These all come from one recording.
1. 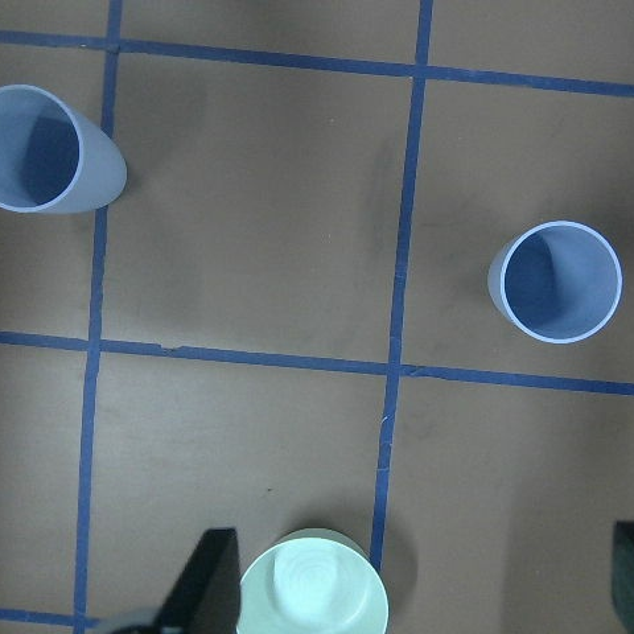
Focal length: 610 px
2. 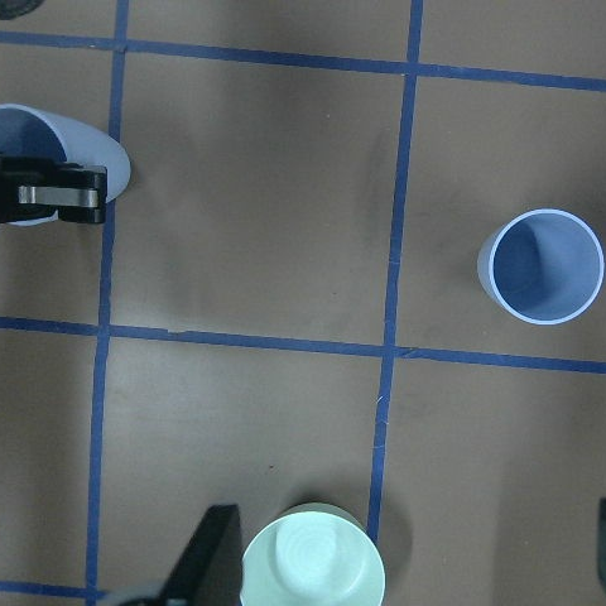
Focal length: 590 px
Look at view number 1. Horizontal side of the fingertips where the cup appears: left
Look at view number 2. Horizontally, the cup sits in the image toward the right.
